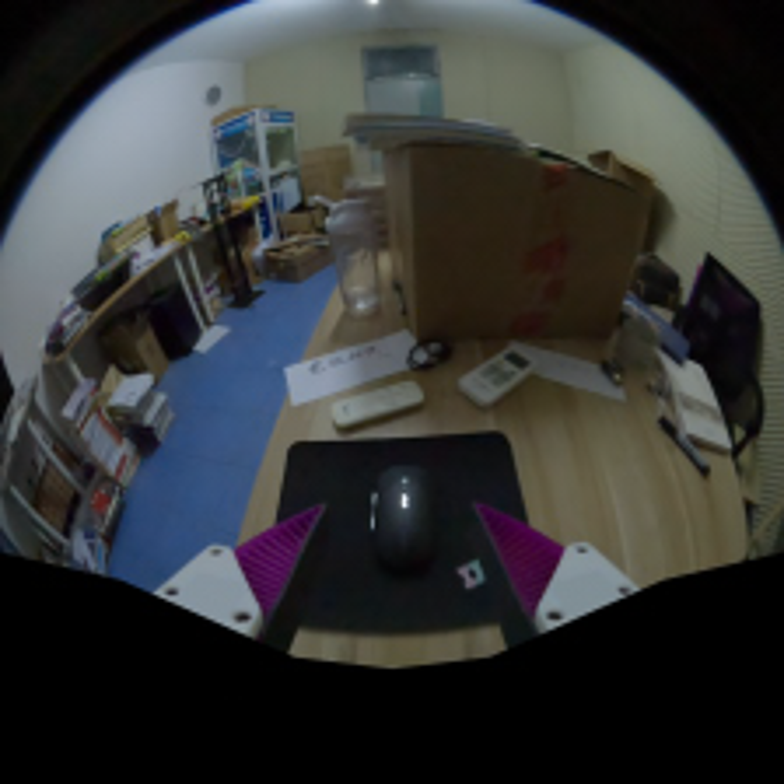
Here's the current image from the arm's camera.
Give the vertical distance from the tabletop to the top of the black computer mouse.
0.043 m
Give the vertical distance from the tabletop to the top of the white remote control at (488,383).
0.021 m
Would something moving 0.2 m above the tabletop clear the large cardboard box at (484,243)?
No
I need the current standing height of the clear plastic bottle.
0.205 m
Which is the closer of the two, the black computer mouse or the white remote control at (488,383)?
The black computer mouse
